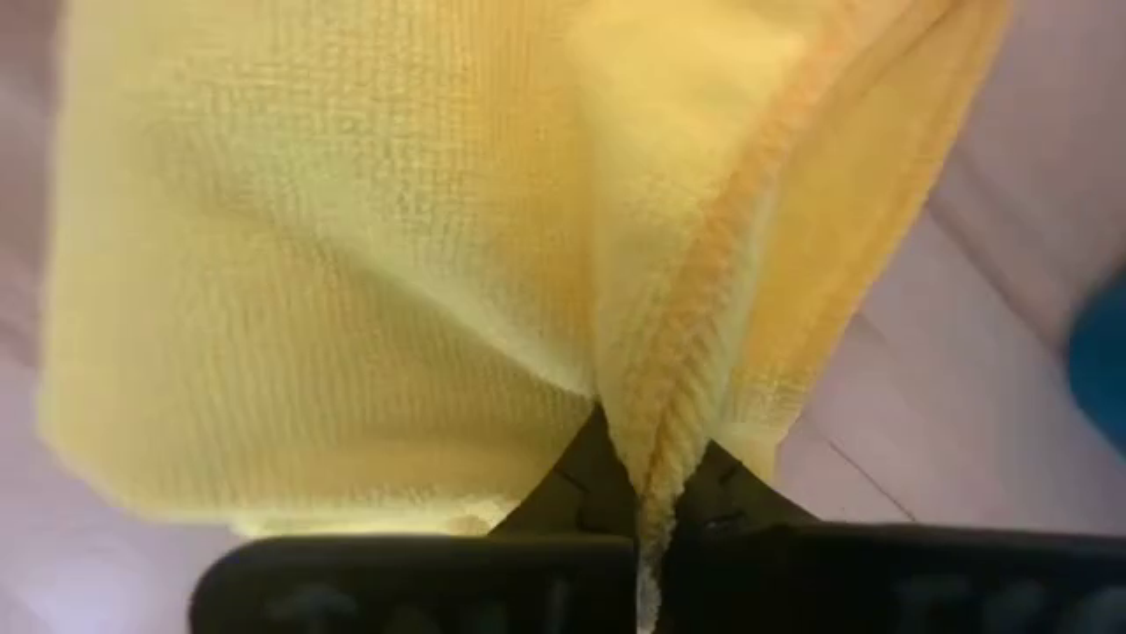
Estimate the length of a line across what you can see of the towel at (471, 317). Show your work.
Physical size ≈ 16.0 cm
Opposite edges: (44, 317), (850, 317)
Size in the image = 850 - 44 = 806 px
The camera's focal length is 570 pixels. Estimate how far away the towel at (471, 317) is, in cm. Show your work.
Distance = focal length · physical size / size in the image = 570 · 16.0 / 806 = 11.3 cm
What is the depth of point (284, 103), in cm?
10.4
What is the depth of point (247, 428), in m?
0.112
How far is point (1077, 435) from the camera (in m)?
0.123
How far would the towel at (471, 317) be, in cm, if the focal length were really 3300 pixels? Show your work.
Distance = focal length · physical size / size in the image = 3300 · 16.0 / 806 = 65.5 cm
